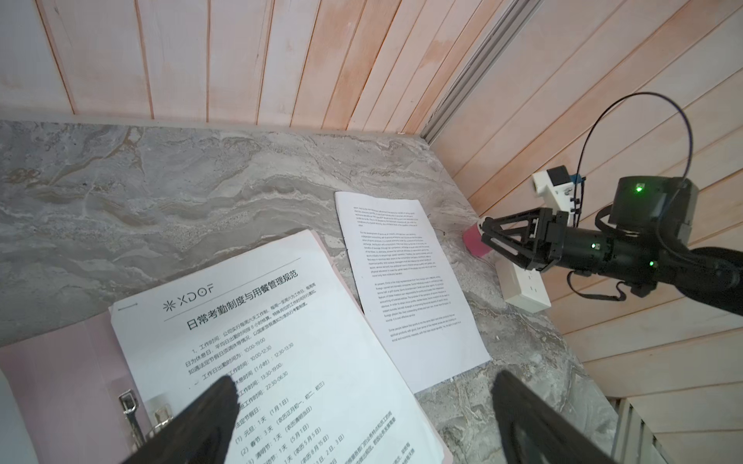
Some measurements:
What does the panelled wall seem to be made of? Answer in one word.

Wood

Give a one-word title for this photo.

Paperwork

Need the left-right offset of the headed sheet located at (257, 341) wrt the fingertips. Roughly is fine. Reply in plain English.

11 centimeters to the left.

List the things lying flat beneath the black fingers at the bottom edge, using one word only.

Documents

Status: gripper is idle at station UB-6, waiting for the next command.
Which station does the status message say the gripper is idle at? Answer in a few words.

Station UB-6

